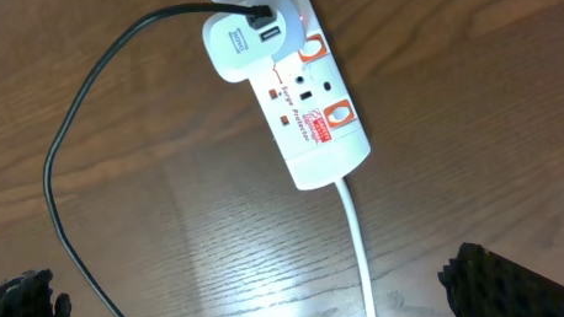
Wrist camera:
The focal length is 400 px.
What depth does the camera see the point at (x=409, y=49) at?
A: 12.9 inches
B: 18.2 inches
A

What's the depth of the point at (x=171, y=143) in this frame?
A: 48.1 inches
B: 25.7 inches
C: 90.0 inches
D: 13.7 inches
D

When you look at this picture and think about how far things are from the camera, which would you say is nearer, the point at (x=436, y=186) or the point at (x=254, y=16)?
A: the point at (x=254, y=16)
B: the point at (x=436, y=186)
A

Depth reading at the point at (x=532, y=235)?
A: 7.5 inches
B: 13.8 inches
B

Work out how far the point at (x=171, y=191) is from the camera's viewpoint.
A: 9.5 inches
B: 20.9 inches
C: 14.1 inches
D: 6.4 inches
C

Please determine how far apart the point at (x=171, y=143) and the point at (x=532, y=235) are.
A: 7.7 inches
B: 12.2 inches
B

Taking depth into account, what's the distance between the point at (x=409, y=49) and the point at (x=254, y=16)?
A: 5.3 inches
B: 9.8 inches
A

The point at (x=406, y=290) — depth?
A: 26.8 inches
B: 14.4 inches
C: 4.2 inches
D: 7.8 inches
B

